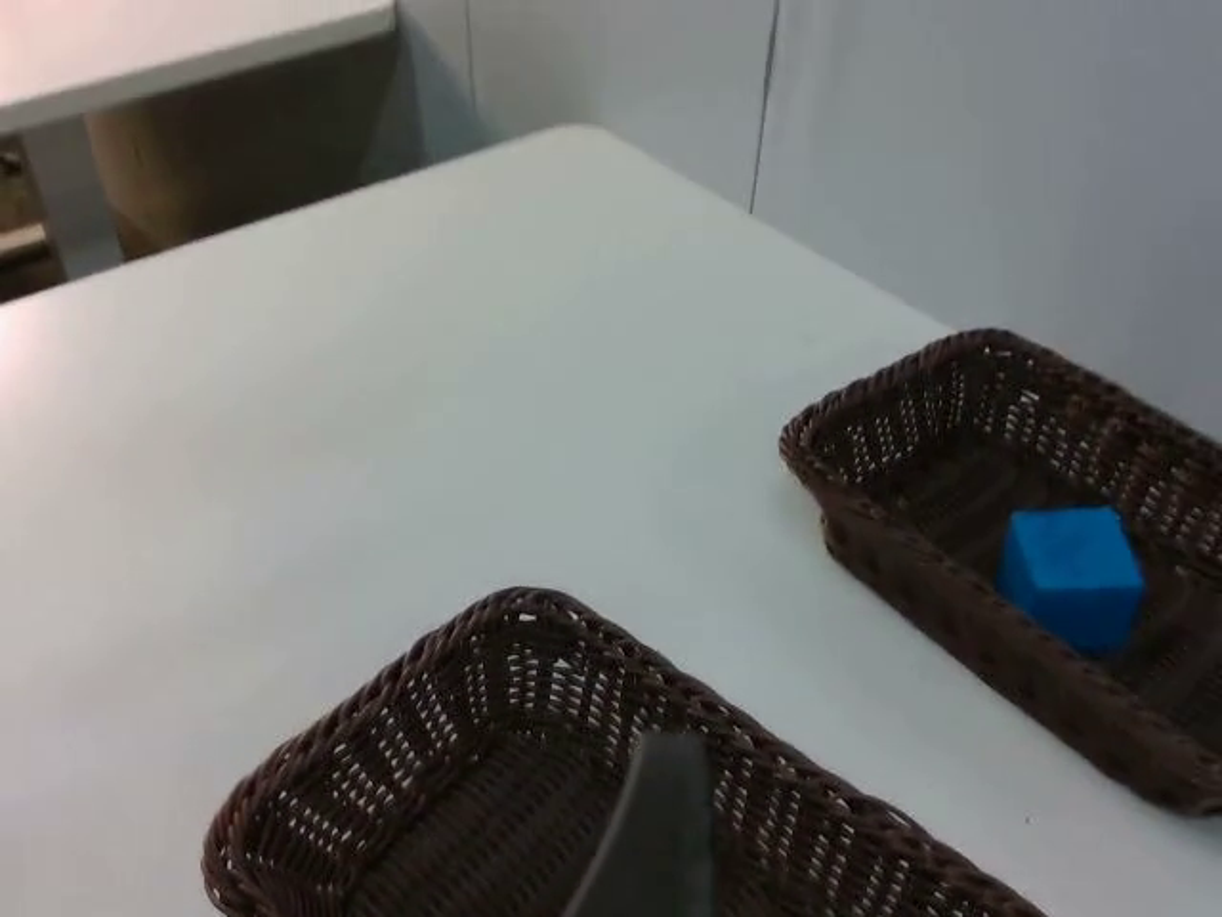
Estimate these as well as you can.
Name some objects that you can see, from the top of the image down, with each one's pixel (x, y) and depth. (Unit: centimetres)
- brown wicker basket: [915, 469]; 67.6 cm
- blue cube: [1075, 574]; 54.4 cm
- brown wicker basket: [480, 772]; 51.8 cm

